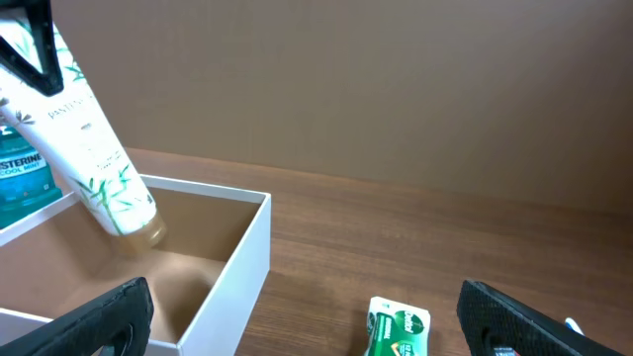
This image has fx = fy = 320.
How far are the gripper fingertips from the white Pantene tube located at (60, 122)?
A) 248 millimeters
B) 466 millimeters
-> A) 248 millimeters
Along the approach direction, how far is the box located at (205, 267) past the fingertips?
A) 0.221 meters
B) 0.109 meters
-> A) 0.221 meters
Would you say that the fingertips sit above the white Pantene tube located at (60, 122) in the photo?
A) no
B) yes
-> A) no
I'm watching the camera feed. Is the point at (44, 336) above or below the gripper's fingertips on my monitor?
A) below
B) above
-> A) below
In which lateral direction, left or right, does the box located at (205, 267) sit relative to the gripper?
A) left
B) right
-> A) left
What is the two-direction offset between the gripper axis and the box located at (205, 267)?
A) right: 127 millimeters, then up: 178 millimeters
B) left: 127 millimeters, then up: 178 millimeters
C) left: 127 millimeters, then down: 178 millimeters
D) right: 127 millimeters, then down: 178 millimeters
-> C) left: 127 millimeters, then down: 178 millimeters
